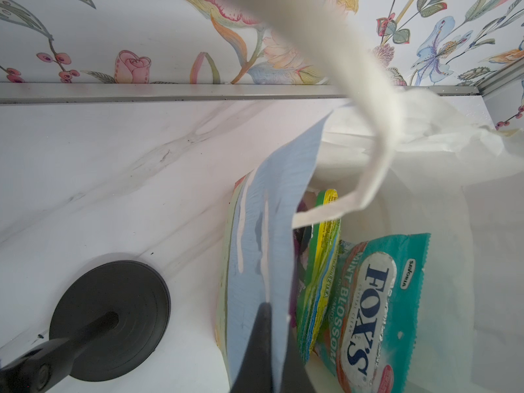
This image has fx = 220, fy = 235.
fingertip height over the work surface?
Approximately 22.6 centimeters.
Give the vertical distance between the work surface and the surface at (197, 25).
Approximately 7.7 centimeters.
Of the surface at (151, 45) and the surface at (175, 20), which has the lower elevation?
The surface at (151, 45).
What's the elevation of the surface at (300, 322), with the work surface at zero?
Approximately 14.3 centimeters.
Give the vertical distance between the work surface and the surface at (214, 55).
Approximately 3.4 centimeters.
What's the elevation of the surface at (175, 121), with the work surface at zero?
Approximately 0.0 centimeters.
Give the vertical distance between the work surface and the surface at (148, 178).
Approximately 0.0 centimeters.
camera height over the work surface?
Approximately 32.6 centimeters.
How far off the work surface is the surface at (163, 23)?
Approximately 7.7 centimeters.
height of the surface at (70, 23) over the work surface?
Approximately 6.8 centimeters.
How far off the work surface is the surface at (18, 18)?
Approximately 7.0 centimeters.
